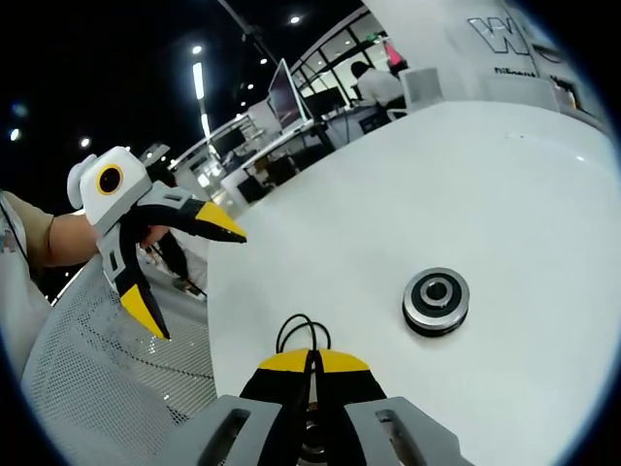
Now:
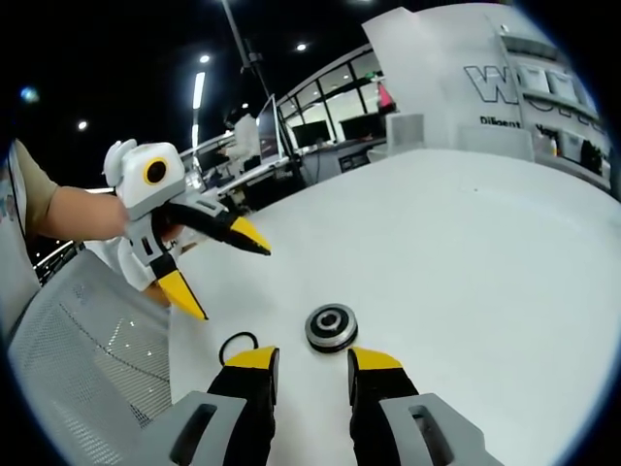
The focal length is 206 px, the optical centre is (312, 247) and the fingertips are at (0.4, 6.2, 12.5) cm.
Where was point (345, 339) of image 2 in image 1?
[456, 319]
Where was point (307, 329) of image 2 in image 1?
[405, 303]
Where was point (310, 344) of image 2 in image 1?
[409, 323]
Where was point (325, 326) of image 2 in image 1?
[432, 300]
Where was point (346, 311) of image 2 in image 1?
[456, 279]
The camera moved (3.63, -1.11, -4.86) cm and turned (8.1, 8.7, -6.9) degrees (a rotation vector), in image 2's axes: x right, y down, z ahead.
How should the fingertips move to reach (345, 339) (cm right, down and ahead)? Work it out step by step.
Match in image 1: (456, 319)
Lens distortion: too large to triangulate
Estimated depth ≈ 14.0 cm
Right of the camera ≈ 2.4 cm
Down from the camera ≈ 6.8 cm
Offset = (right, down, depth) - fingertips = (2.4, 6.8, 14.0) - (0.4, 6.2, 12.5) = (2.0, 0.6, 1.5) cm
Would closing now pinch that exact spot? maybe
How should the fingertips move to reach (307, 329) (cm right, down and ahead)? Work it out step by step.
Match in image 1: (405, 303)
Lens distortion: too large to triangulate
Estimated depth ≈ 15.7 cm
Right of the camera ≈ -0.4 cm
Down from the camera ≈ 6.6 cm
Offset = (right, down, depth) - fingertips = (-0.4, 6.6, 15.7) - (0.4, 6.2, 12.5) = (-0.8, 0.4, 3.2) cm
Would closing now pinch that exact spot? no
